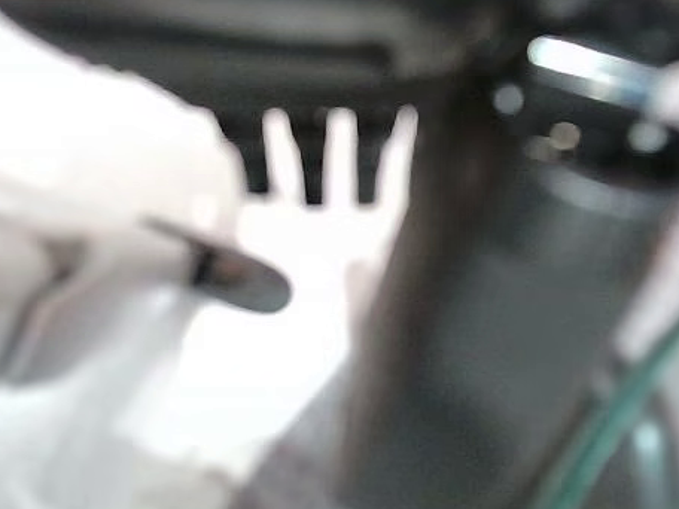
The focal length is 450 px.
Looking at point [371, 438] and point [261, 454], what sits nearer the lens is point [371, 438].
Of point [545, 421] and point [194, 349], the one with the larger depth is point [194, 349].
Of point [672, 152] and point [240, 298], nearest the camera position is point [672, 152].
